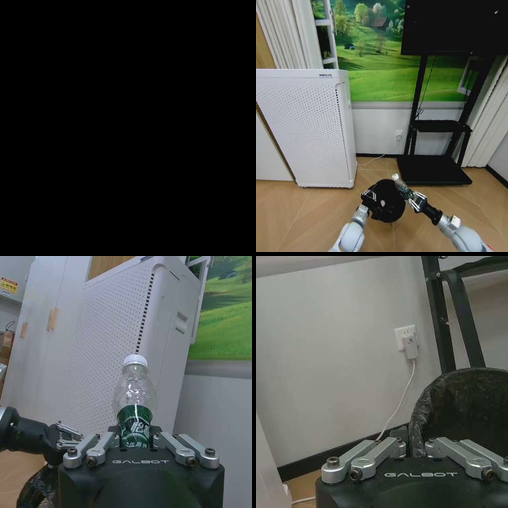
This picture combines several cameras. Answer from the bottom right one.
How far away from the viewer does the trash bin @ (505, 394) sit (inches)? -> 11.2 inches
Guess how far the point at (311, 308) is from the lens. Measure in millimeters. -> 904 millimeters
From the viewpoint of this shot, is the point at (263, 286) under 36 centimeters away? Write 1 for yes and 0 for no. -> 0
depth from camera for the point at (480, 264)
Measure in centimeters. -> 72.5 centimeters
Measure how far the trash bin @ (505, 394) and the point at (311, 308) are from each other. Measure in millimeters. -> 770 millimeters
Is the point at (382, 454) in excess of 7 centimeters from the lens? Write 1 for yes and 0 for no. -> 1
